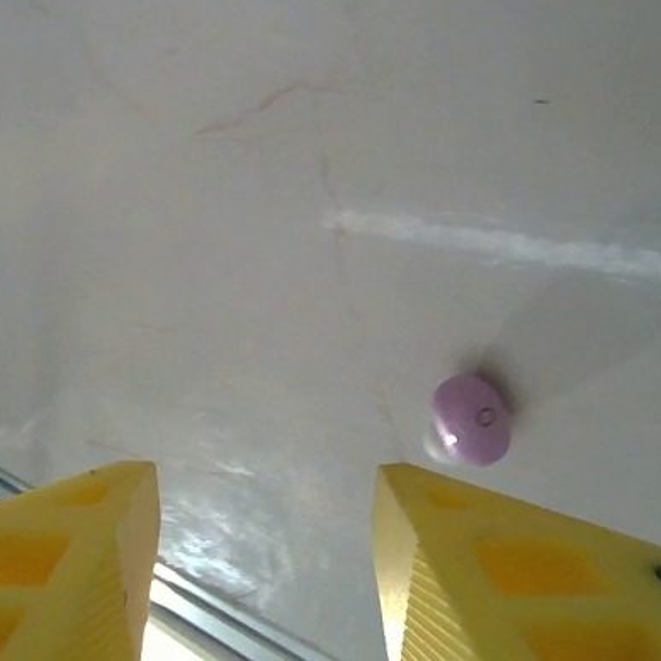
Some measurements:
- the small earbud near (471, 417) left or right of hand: right
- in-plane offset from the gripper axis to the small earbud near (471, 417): right 5 cm and down 3 cm
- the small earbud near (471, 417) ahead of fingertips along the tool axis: 5 cm
